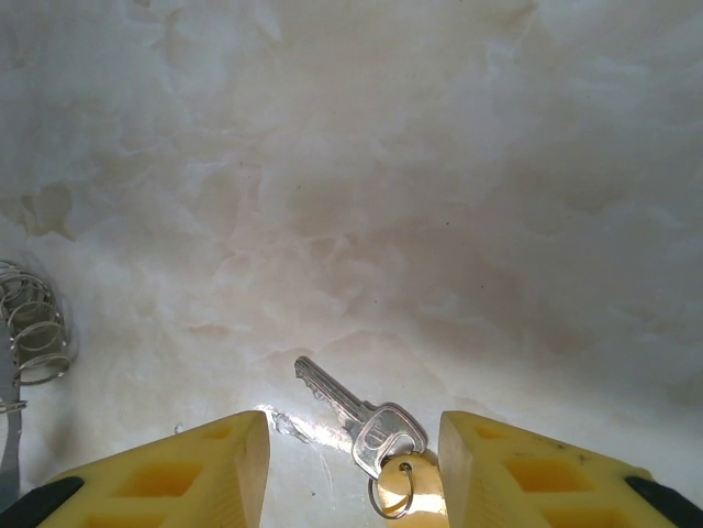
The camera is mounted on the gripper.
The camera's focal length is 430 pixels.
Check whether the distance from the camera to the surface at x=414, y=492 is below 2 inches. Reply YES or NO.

NO.

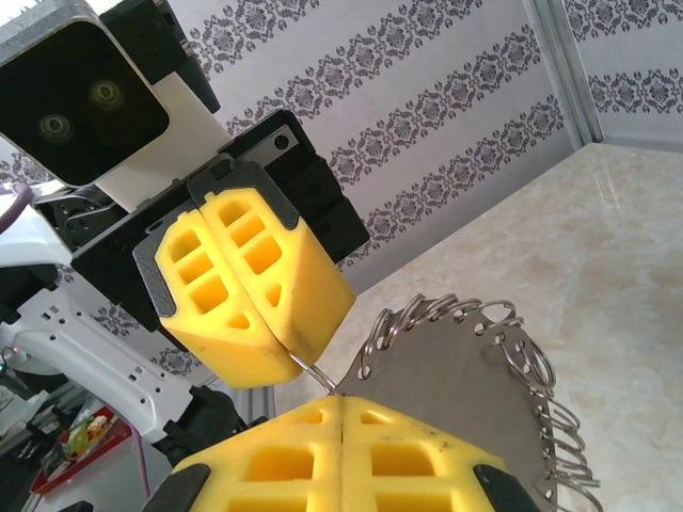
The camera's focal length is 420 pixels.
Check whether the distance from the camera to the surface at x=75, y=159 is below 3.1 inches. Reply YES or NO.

NO.

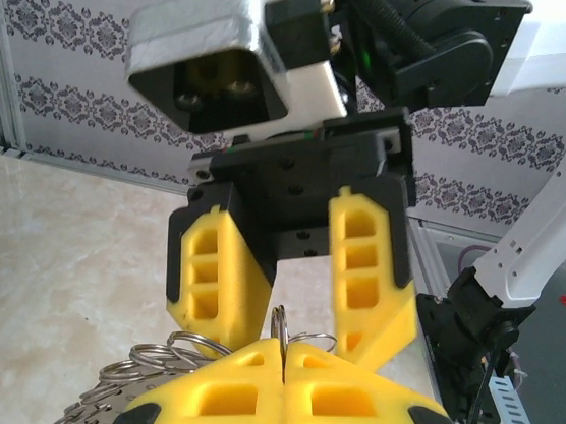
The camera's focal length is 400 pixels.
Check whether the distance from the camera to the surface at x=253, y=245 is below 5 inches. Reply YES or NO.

NO.

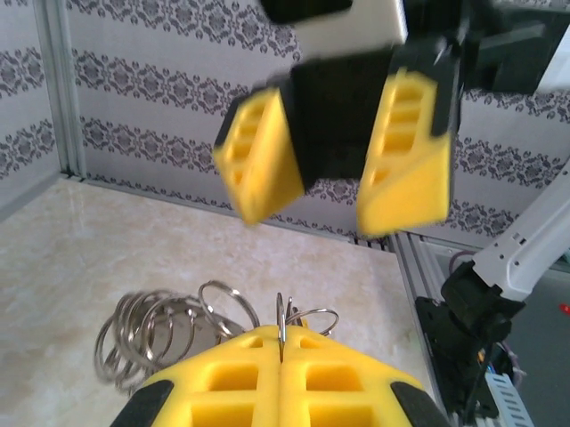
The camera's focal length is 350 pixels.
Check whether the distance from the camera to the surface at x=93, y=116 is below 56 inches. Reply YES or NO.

YES.

